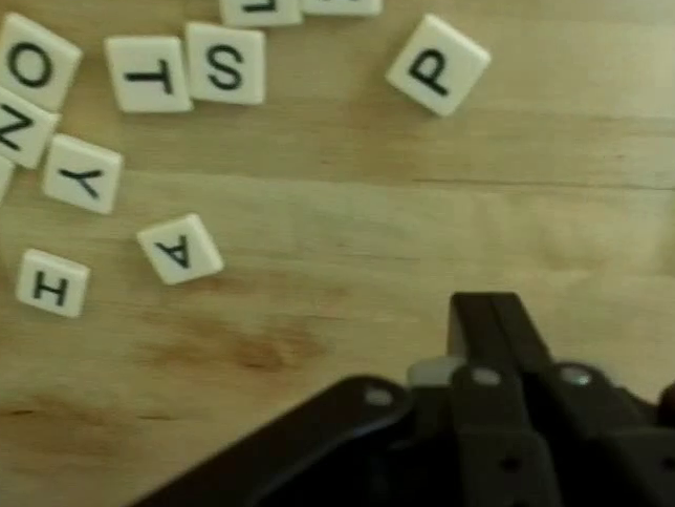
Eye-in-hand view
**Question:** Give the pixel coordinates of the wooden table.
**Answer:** (589,139)

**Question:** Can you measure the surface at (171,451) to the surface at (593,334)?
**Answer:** 150 millimetres.

